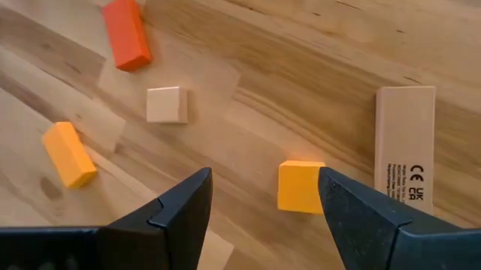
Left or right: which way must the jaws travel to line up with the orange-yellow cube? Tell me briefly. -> Easy: right.
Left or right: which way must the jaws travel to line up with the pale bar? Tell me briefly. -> Easy: right.
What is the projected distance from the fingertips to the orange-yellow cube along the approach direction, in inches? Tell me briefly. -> That'd be 2.0 inches.
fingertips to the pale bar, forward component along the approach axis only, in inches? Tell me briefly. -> Around 1.8 inches forward.
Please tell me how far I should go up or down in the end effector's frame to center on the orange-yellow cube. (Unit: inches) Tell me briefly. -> Looks like 1.4 inches down.
